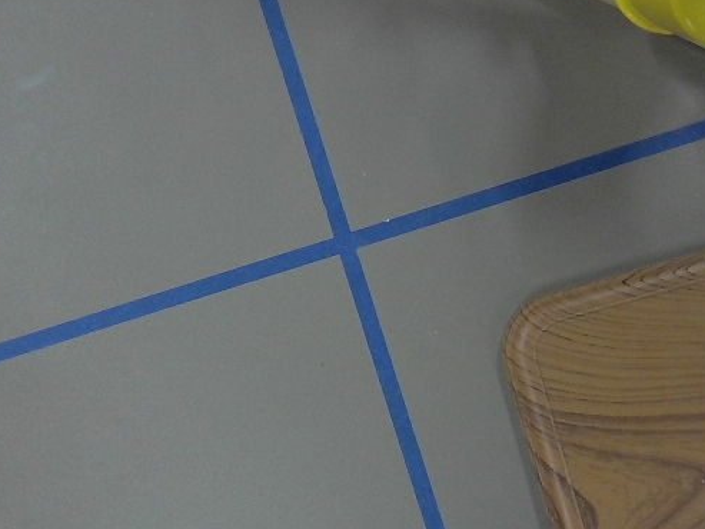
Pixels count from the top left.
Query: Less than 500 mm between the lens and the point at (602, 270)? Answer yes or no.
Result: yes
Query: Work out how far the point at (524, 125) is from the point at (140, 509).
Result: Estimated: 308 mm.
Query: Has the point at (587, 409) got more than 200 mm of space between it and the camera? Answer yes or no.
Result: yes
